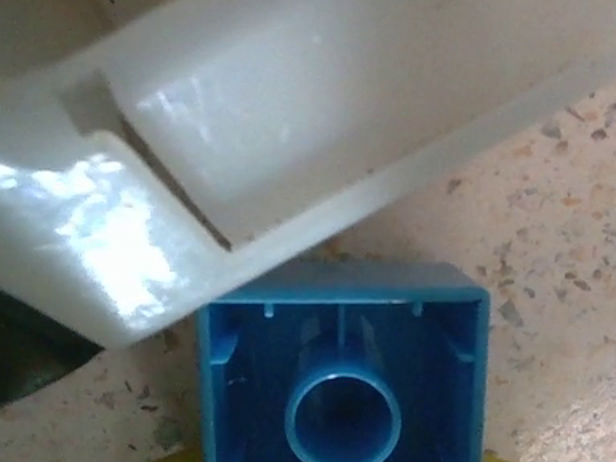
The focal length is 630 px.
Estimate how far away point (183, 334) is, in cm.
9.1
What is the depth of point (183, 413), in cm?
9.3
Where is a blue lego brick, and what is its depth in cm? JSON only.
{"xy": [343, 370], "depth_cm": 7.1}
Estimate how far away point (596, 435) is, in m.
0.096
